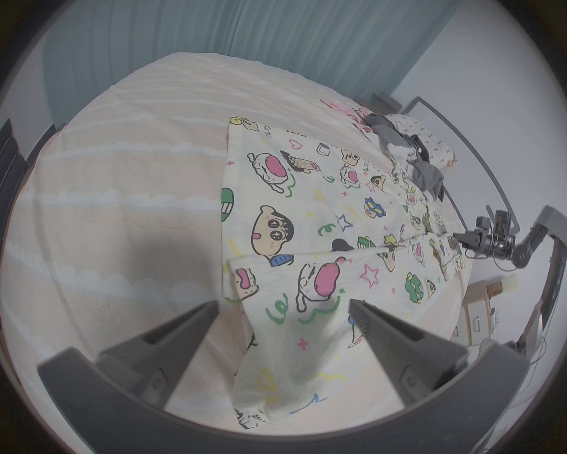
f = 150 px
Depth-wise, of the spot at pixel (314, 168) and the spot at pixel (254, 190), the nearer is the spot at pixel (254, 190).
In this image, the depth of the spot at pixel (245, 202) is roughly 13.8 cm.
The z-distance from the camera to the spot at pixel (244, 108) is 24.1 cm.
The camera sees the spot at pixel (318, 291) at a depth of 11.1 cm.
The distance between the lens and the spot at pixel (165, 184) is 12.3 cm.
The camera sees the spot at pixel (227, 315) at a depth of 9.5 cm.
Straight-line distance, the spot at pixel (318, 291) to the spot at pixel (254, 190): 10.9 cm.
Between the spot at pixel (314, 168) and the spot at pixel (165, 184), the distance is 18.8 cm.
